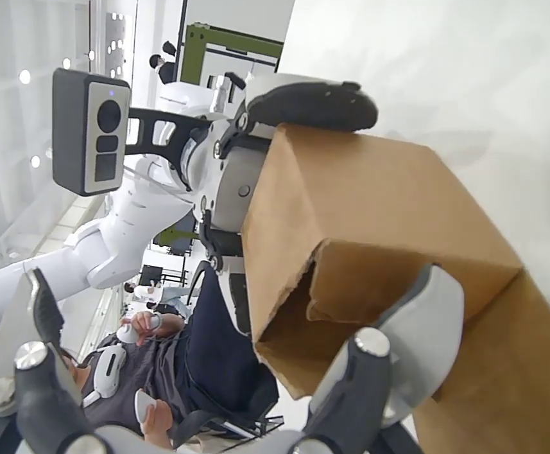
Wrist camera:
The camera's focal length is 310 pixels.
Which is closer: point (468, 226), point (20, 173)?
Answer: point (468, 226)
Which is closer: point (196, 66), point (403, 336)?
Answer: point (403, 336)
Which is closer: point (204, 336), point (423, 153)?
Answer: point (423, 153)
